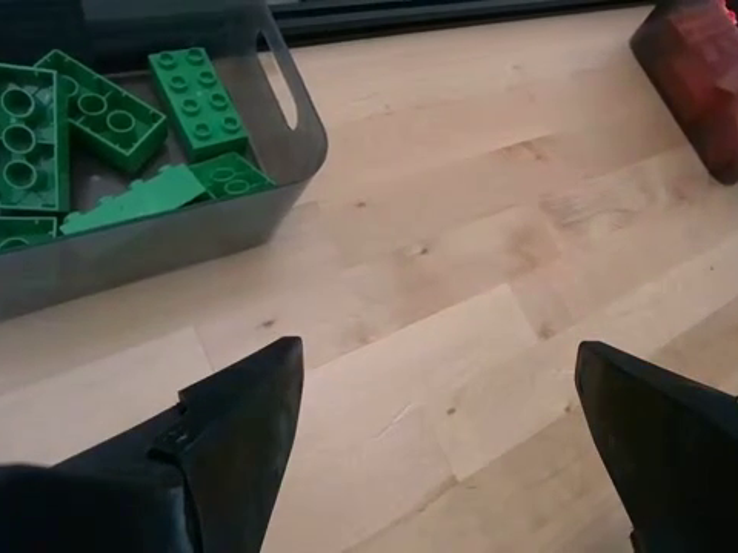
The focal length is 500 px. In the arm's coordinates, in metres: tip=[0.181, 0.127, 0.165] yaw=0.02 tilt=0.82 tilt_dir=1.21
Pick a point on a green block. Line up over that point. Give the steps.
Green block: at (19, 106)
Where the gripper would land: (290, 440)
Offset right in the image ≈ -0.147 m
Offset up in the image ≈ 0.142 m
Image right, in the arm's axes = (cos(yaw), sin(yaw)) = (cos(0.02), sin(0.02)) = (1.000, 0.020)
Image up, in the arm's axes = (-sin(yaw), cos(yaw)) = (-0.020, 1.000)
Move = offset right × image right + offset up × image up = -0.147 × (1.000, 0.020) + 0.142 × (-0.020, 1.000) = (-0.150, 0.139) m
Target = tip + move = (0.181, 0.127) + (-0.150, 0.139) = (0.031, 0.266) m
Length of the move = √((-0.150)² + 0.139²) = 0.205 m
Lined up to begin with (within 0.02 m)? 0.205 ≥ 0.02, so no
